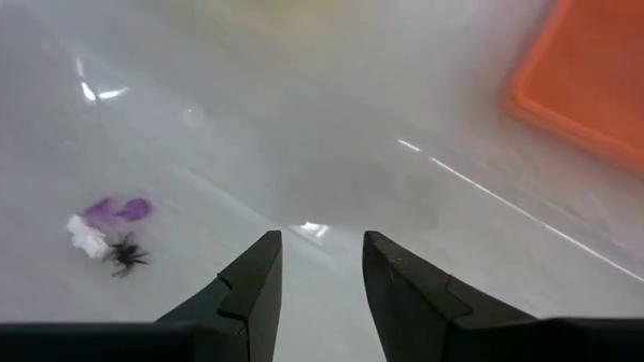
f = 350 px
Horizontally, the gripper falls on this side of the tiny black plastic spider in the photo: right
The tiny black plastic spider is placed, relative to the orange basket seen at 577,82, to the left in this shot.
